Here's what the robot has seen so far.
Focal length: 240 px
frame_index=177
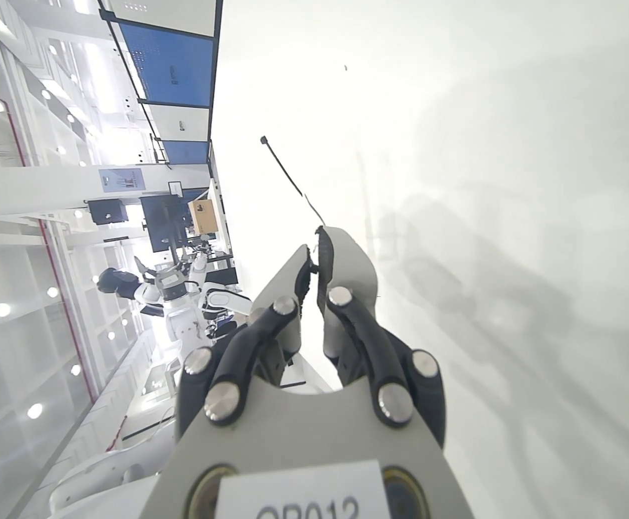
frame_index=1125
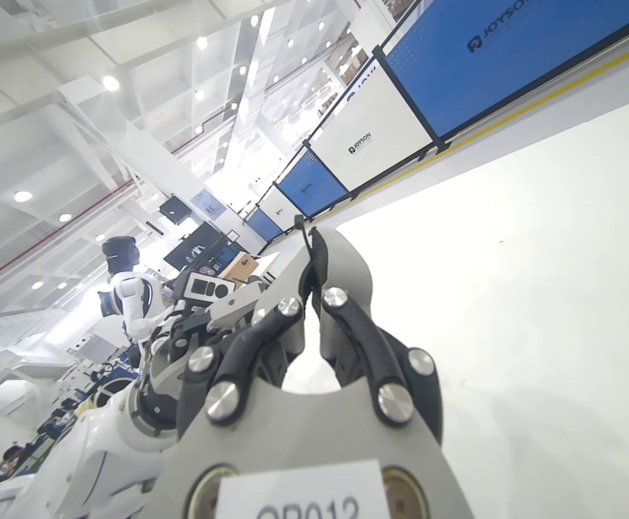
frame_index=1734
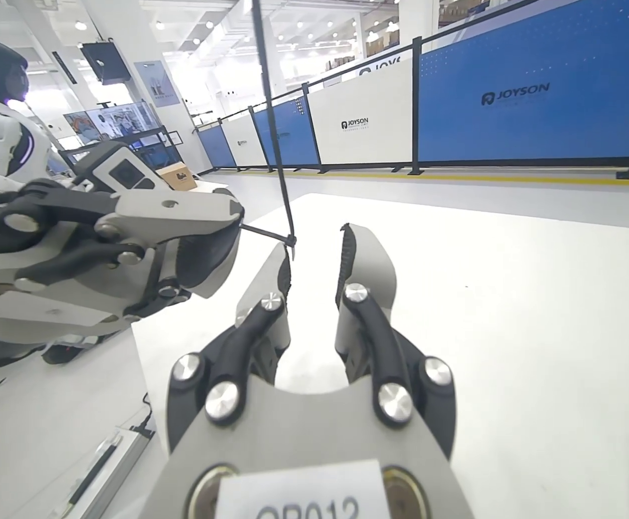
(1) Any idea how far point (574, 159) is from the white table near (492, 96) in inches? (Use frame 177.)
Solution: 1.4
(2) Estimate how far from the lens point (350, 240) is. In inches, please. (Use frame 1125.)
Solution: 25.5
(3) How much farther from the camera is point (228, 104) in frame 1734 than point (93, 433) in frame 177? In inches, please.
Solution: 34.4
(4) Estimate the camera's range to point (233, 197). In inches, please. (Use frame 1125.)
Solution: 224.6
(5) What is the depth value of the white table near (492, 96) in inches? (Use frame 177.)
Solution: 3.1
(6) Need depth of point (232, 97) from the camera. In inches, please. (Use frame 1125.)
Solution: 201.6
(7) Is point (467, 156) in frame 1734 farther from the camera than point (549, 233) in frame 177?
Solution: yes
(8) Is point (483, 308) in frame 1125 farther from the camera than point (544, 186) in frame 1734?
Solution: no
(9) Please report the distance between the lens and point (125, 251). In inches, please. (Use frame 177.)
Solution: 193.1
